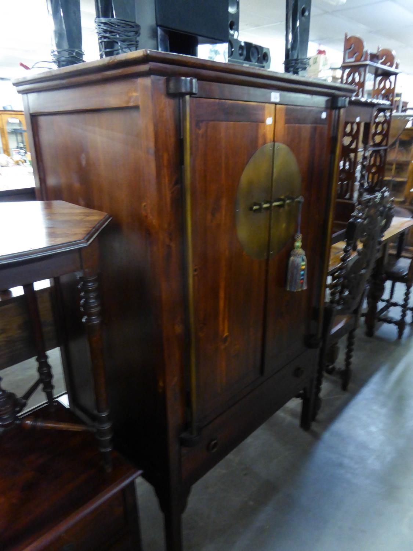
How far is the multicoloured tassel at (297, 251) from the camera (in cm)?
142.9
